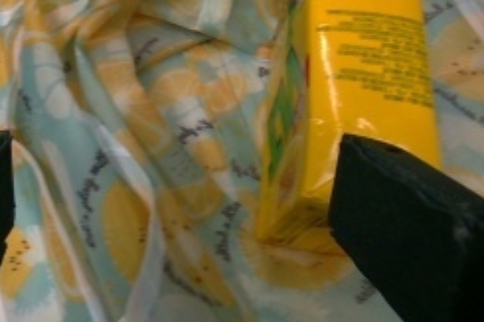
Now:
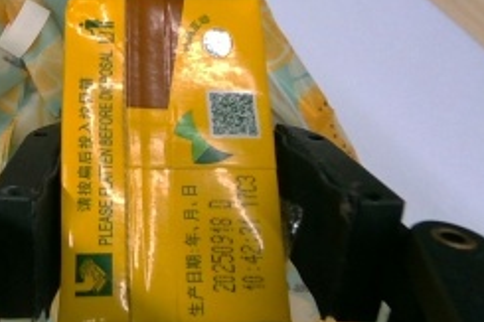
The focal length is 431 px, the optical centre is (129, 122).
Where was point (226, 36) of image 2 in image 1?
out of view
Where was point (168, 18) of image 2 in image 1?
out of view
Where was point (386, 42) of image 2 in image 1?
out of view
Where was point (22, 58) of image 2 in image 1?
out of view
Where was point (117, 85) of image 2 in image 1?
out of view
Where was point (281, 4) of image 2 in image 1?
out of view
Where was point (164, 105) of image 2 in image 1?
out of view
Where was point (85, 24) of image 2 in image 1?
out of view
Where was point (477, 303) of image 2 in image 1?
on the gripper
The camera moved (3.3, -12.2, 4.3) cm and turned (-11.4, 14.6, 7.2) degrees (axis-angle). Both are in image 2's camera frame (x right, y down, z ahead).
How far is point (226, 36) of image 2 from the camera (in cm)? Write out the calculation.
In image 1: out of view, so can't triangulate
Estimated depth ≈ 9.0 cm
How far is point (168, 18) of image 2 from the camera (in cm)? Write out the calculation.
In image 1: out of view, so can't triangulate
Estimated depth ≈ 9.0 cm
